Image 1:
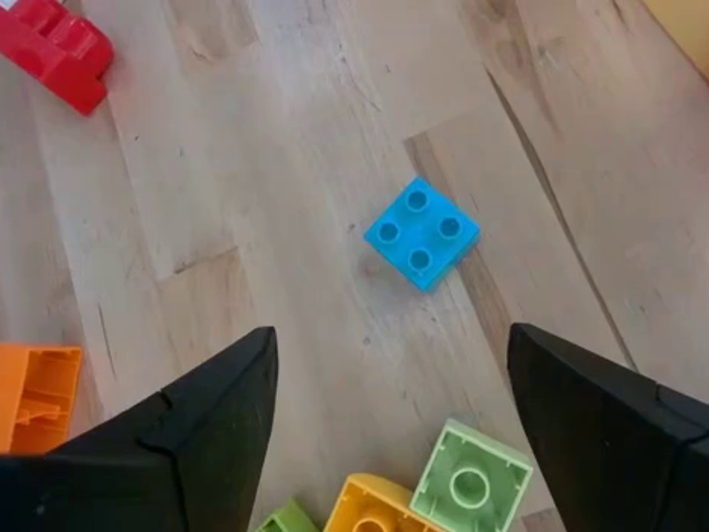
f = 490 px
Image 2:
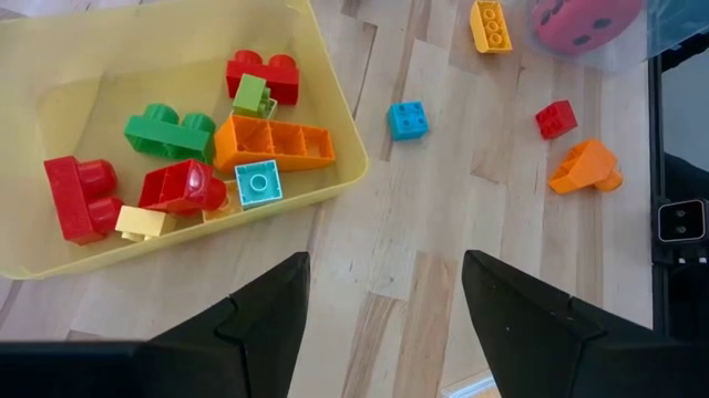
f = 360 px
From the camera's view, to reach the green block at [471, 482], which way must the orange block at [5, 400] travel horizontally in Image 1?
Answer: Right.
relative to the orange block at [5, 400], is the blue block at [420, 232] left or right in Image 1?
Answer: Right.
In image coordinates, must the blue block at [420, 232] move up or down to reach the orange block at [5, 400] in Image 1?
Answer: Down.
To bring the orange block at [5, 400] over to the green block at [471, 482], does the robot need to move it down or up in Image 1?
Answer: Down.
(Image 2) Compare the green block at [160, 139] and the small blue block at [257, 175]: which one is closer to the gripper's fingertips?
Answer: The small blue block.
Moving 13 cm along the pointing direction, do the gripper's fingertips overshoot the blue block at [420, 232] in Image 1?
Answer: Yep.
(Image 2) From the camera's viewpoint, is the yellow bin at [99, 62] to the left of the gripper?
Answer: Yep.
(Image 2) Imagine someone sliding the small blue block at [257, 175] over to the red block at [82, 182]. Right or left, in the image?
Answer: Left.
